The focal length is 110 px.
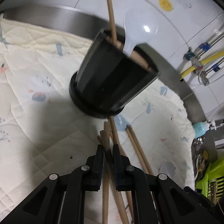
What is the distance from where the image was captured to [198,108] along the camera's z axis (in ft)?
1.410

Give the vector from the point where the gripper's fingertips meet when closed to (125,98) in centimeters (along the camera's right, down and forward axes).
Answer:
(2.3, -6.3, 1.8)

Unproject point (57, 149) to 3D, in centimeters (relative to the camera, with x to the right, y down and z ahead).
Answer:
(-6.8, 4.6, 11.4)

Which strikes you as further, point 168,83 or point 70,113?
point 168,83

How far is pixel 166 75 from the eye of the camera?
34.6 centimetres

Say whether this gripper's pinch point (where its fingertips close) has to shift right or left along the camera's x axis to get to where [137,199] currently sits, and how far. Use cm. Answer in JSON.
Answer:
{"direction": "right", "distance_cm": 1.9}

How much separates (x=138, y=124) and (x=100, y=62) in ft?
0.518

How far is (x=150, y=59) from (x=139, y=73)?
8.1 cm

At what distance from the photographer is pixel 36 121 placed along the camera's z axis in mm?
115

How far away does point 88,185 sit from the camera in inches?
2.35

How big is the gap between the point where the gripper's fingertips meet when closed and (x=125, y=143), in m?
0.059

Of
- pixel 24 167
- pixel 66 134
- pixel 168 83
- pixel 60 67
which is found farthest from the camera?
pixel 168 83

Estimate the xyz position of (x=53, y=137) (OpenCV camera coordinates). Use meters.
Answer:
(-0.075, 0.031, 0.120)

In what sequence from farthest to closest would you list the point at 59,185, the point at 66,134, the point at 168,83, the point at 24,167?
the point at 168,83 > the point at 66,134 > the point at 24,167 > the point at 59,185

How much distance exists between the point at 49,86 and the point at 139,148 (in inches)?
7.53

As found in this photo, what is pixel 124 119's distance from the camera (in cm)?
20.7

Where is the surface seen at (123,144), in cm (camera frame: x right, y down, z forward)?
(2.1, 5.5, 17.6)

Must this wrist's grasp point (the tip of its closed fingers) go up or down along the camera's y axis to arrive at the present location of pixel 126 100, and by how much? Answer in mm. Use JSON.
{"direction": "up", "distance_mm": 61}

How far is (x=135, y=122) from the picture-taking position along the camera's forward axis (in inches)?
8.66

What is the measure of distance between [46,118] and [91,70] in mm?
86

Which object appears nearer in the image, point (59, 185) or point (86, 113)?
point (59, 185)

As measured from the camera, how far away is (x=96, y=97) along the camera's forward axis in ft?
0.468

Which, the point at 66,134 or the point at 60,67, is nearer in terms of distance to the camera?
the point at 66,134

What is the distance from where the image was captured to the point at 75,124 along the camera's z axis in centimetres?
14.6

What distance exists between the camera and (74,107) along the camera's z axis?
0.158 meters

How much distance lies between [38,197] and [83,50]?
27.2 cm
